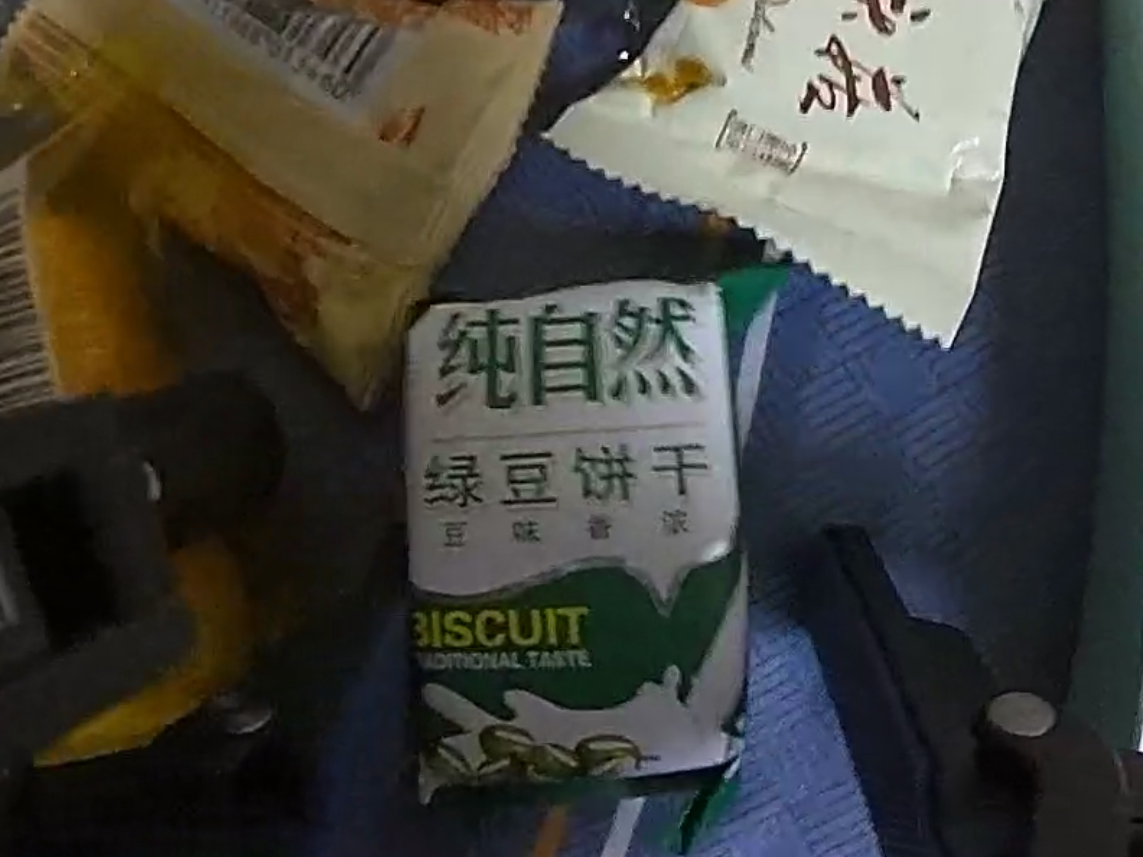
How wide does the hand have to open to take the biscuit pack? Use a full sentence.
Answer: To grasp the biscuit pack, the gripper must open about 3.9 cm.
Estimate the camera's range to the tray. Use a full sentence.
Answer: From the lens, the tray is about 12.1 cm away.
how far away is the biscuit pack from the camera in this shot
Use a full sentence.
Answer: Looking through the camera, the biscuit pack is about 10.0 cm away.
